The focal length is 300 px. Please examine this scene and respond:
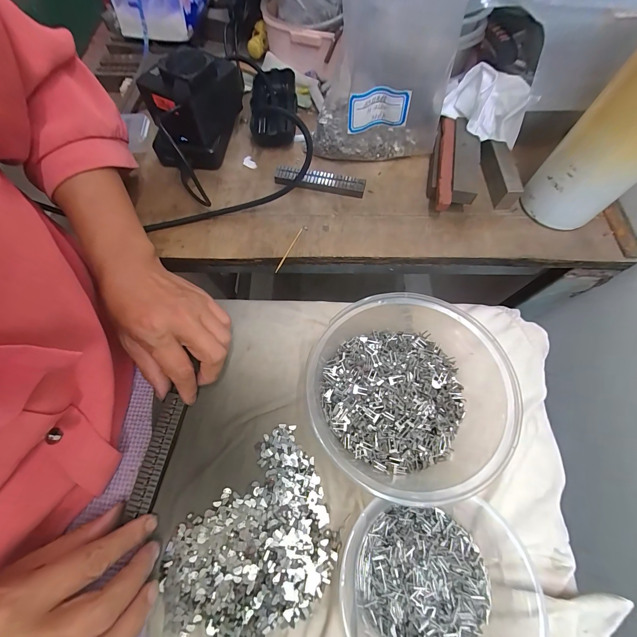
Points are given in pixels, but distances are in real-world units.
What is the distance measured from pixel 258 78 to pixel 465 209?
0.295 meters

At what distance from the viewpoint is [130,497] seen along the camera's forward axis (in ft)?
0.740

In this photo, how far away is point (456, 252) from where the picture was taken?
0.296 metres

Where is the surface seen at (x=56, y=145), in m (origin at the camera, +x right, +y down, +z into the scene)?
(-0.200, -0.132, 0.221)

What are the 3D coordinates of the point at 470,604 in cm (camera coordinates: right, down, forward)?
(10.1, 19.2, 20.0)

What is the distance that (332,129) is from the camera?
32.7 centimetres

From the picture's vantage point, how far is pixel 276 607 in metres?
0.204

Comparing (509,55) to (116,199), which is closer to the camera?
(116,199)

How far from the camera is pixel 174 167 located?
334 mm

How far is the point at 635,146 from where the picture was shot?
0.758 ft

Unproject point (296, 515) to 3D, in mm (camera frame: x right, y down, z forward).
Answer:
(-17, 152, 225)

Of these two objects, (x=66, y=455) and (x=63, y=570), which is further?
(x=66, y=455)

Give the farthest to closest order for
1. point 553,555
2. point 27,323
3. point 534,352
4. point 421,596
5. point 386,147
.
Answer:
point 386,147 → point 534,352 → point 553,555 → point 421,596 → point 27,323

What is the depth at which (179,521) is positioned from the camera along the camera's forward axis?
0.737 ft

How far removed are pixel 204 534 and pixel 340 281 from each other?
11.19 inches

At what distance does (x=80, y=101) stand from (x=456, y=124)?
35.7 cm

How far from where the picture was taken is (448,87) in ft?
1.016

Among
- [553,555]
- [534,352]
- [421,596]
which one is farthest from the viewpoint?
[534,352]

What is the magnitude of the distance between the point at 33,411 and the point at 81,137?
20.9 centimetres

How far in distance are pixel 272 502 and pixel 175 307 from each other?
171 mm

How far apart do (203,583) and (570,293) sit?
17.80 inches

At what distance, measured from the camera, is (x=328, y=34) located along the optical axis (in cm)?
32.6

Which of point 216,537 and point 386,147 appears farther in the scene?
point 386,147
